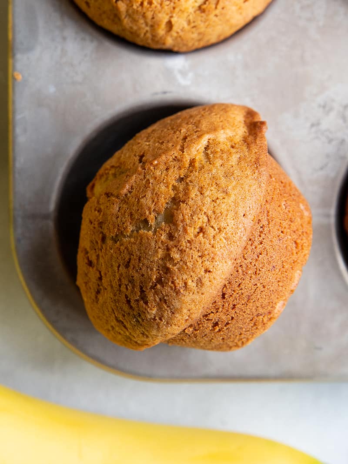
How far do you reckon the surface at (x=62, y=97) is from the muffin located at (x=192, y=233) (millimetres)? 72
What is the distance between the camera and the muffin located at (x=192, y=233) (millimetres)? 180
Find out if the surface at (x=62, y=97) is farther than 400 millimeters from the camera No
What depth does the camera see the surface at (x=106, y=67) at (millimetres)? 221
